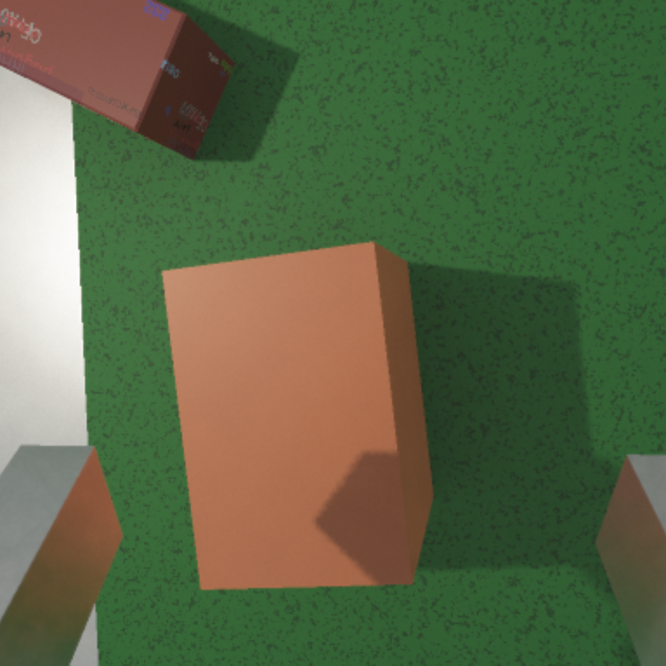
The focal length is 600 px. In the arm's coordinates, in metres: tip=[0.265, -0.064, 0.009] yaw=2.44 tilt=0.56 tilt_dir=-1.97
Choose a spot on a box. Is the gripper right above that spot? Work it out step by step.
Box: at (103, 59)
Going straight down, the gripper lands at: (392, 441)
Offset right in the picture ~ -0.093 m
Offset up in the picture ~ 0.104 m
Picture right, in the arm's axes = (cos(yaw), sin(yaw)) = (cos(2.44), sin(2.44)) = (-0.764, 0.645)
Picture up, in the arm's axes = (-sin(yaw), cos(yaw)) = (-0.645, -0.764)
Move = offset right * picture right + offset up * picture up = -0.093 * (-0.764, 0.645) + 0.104 * (-0.645, -0.764) = (0.004, -0.139) m
Target = tip + move = (0.265, -0.064) + (0.004, -0.139) = (0.269, -0.203) m
Length of the move = sqrt(0.004**2 + (-0.139)**2) = 0.139 m
Lined up (within 0.02 m)? 0.139 >= 0.02, so no
